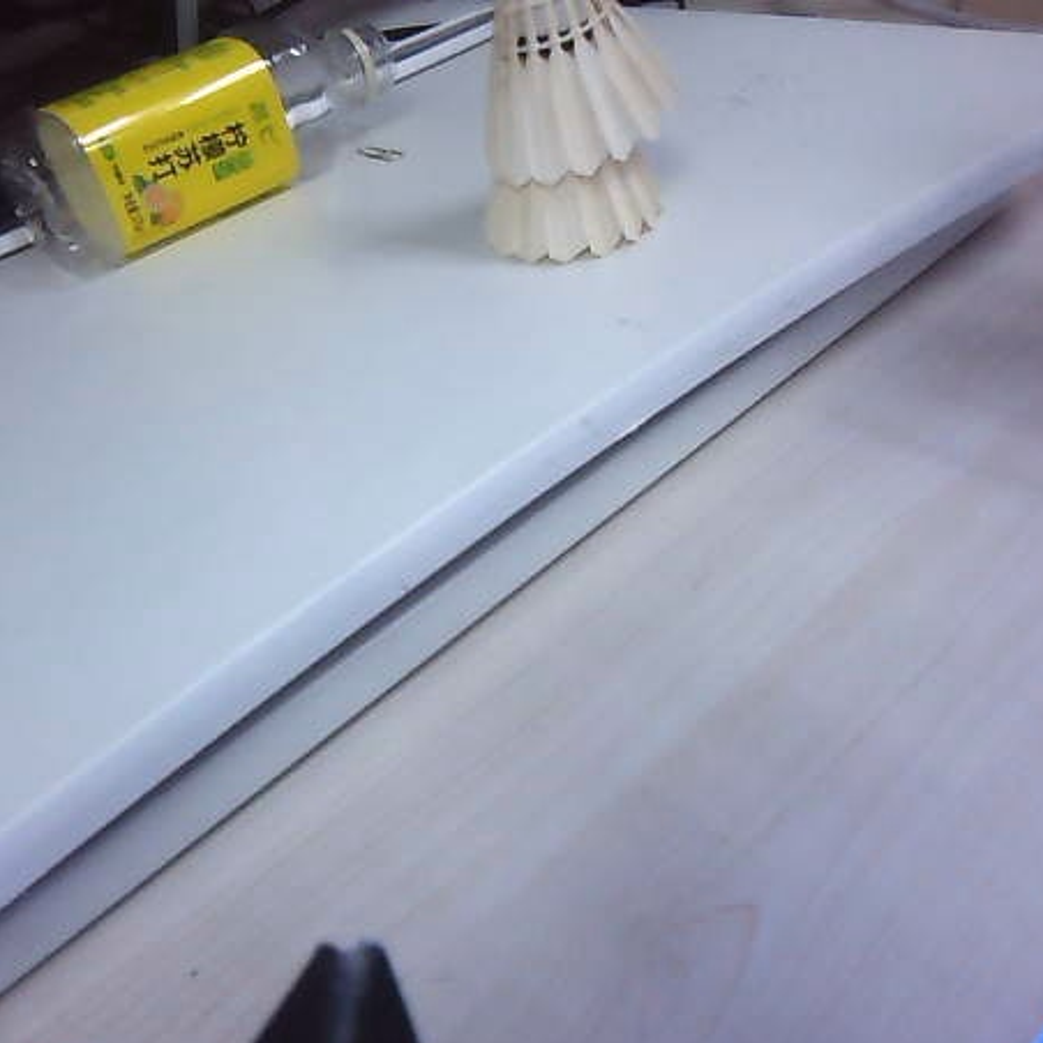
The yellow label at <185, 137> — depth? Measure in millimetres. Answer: Roughly 408 millimetres.
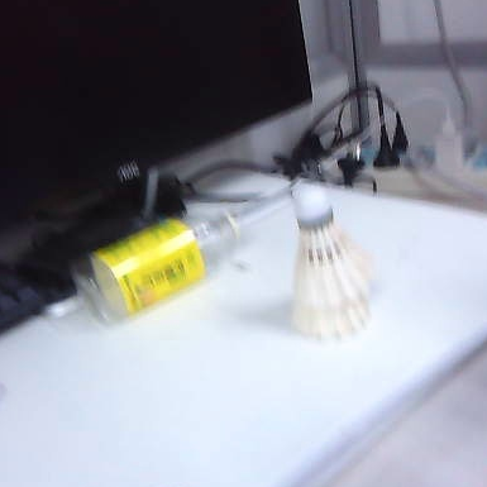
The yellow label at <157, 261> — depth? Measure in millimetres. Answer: Roughly 504 millimetres.
